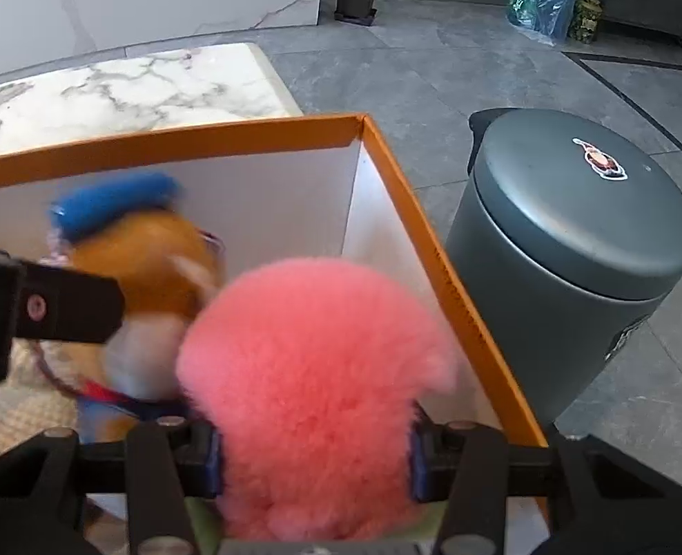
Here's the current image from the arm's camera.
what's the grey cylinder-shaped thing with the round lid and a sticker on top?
a trash bin
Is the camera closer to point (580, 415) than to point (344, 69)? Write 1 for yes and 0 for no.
1
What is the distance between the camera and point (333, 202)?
25.9 centimetres.
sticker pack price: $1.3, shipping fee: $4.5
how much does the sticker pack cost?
$1.3
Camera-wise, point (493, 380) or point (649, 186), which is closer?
Point (493, 380).
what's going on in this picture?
a black gripper is at a fluffy pink thing over an open box with a brown toy in it, next to a grey bin on a tiled floor.
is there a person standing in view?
no, there's no person in view.
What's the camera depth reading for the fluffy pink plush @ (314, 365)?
10.9 centimetres.
